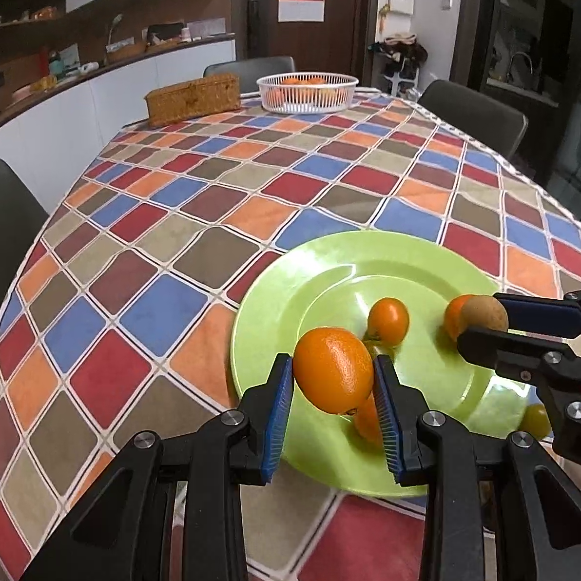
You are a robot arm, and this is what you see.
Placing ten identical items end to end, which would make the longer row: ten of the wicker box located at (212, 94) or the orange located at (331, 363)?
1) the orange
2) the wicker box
2)
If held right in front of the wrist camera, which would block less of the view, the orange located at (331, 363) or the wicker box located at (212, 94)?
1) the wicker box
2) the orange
2)
